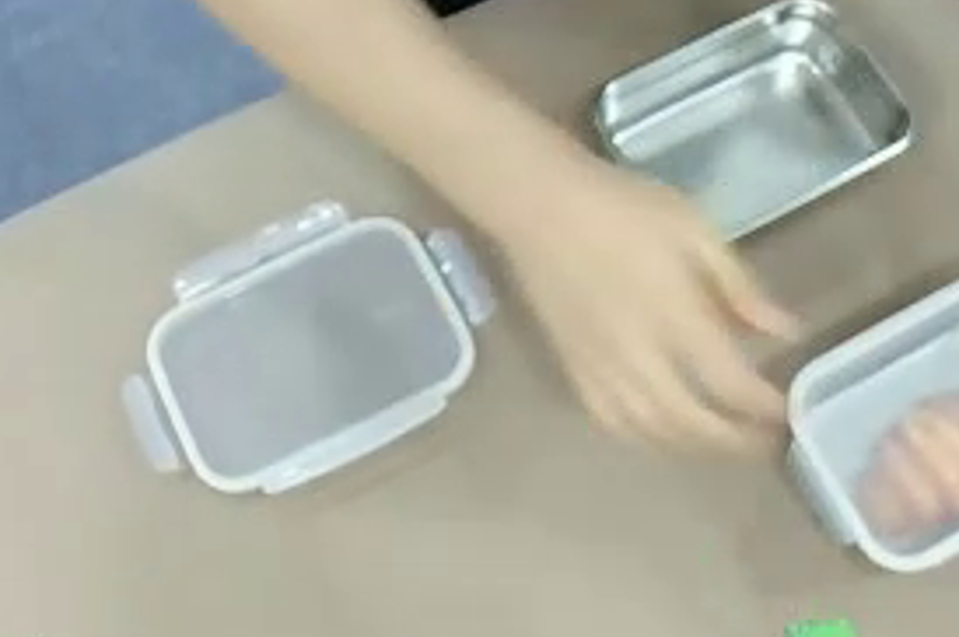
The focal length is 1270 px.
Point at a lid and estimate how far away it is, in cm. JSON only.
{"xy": [316, 341], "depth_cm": 78.1}
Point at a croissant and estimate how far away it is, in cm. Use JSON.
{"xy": [946, 456], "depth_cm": 69.0}
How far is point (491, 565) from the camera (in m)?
0.730
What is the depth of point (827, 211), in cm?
79.7
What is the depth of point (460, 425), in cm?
76.2
